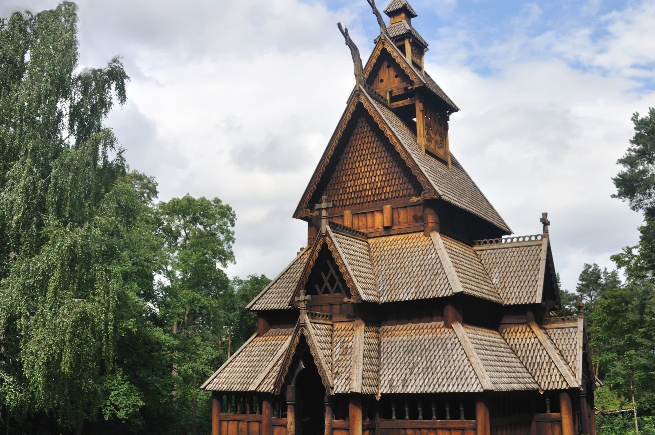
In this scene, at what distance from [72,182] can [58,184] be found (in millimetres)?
495

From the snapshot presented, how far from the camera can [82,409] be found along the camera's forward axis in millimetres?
24132

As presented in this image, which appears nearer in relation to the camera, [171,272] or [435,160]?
[435,160]

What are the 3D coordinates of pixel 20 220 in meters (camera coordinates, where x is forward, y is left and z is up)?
(22.46, 11.31, -0.11)

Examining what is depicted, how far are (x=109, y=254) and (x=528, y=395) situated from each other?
16.4m

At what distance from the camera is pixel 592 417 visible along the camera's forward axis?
23.1 meters

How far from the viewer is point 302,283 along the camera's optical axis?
20.4 metres

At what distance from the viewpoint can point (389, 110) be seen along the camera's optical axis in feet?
84.3

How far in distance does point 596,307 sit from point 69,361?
49.6 metres

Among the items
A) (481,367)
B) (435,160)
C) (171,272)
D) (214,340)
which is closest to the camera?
(481,367)

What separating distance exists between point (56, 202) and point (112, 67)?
717 centimetres

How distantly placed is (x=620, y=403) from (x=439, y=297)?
108 ft

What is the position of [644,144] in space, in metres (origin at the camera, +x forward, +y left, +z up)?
(36.47, -18.48, 4.27)

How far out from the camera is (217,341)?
48.6 m

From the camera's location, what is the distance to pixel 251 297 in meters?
53.4

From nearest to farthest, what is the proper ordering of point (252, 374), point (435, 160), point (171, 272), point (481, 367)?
point (481, 367)
point (252, 374)
point (435, 160)
point (171, 272)

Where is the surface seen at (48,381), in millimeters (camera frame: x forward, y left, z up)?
(20556, 9442, -5563)

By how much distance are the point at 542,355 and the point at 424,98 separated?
1164 centimetres

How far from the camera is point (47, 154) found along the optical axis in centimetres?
2427

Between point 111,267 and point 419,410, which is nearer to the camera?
point 419,410

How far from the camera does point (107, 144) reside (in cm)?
2559

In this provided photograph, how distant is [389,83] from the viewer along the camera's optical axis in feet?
87.3
